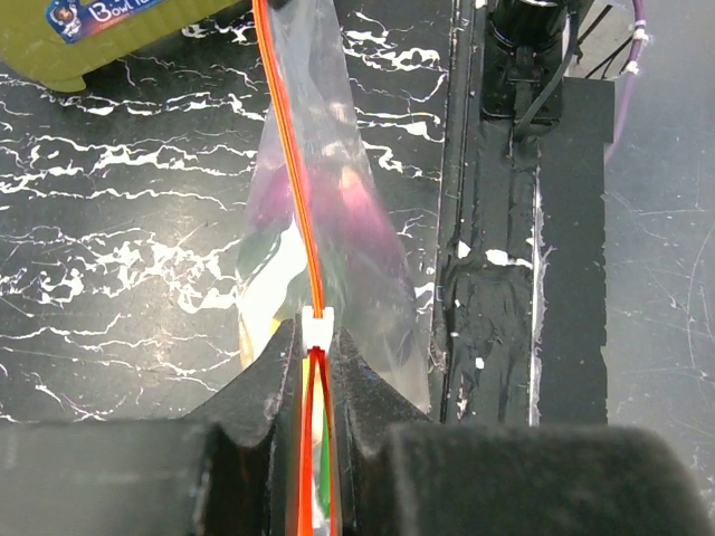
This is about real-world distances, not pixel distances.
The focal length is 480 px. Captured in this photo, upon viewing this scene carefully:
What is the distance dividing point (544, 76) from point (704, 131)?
5.59 inches

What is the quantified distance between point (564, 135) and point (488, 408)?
0.805ft

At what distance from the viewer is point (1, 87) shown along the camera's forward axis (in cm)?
47.7

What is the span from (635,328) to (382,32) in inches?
13.74

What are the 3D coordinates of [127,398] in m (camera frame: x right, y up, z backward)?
(-0.189, -0.107, -0.383)

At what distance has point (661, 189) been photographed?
16.60 inches

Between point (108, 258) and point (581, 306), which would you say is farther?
point (108, 258)

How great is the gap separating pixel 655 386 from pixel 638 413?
2.5 centimetres

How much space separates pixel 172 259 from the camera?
417mm

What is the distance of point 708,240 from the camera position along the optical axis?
16.06 inches

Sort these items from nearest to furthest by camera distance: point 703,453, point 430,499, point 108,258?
point 430,499 → point 703,453 → point 108,258

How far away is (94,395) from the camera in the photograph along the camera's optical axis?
0.384 meters

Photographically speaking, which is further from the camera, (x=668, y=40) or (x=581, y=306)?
(x=668, y=40)

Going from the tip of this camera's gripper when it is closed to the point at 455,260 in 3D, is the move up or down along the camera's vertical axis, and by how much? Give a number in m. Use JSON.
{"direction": "up", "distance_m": 0.026}

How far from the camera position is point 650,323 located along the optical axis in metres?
0.390

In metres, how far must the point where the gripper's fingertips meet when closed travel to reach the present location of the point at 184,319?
0.287

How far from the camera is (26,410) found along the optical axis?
383 mm

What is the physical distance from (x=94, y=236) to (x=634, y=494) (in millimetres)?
474

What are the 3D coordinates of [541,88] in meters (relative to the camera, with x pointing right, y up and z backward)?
(0.163, 0.160, -0.444)

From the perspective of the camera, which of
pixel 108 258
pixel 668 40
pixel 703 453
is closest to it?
pixel 703 453

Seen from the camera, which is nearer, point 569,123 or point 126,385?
point 126,385

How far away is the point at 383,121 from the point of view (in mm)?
449

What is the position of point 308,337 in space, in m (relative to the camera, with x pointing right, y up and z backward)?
(-0.014, -0.019, -0.134)

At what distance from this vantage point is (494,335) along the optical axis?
39.1 centimetres

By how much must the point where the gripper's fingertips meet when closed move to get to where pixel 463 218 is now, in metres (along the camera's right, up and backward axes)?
(0.102, 0.063, -0.272)

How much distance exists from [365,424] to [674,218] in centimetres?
43.3

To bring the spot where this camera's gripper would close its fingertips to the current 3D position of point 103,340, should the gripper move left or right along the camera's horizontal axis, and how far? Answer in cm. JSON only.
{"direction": "left", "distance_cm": 20.5}
